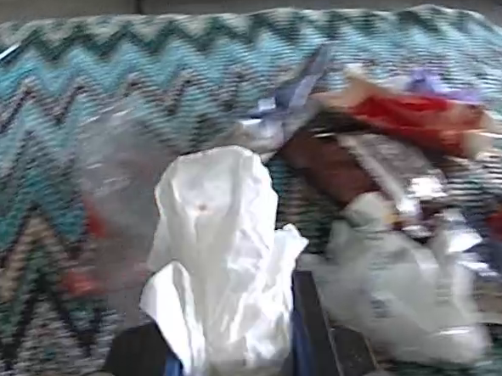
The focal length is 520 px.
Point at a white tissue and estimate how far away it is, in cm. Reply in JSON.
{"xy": [222, 261], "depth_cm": 10.8}
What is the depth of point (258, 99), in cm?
41.1
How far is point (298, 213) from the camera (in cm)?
32.1
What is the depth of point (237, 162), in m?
0.124
